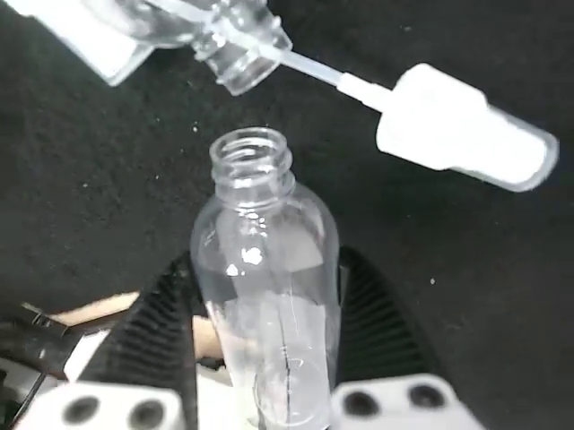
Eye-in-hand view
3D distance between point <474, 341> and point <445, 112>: 0.109 m
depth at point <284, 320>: 0.119 m
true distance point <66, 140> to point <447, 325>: 0.160 m
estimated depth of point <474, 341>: 0.170 m
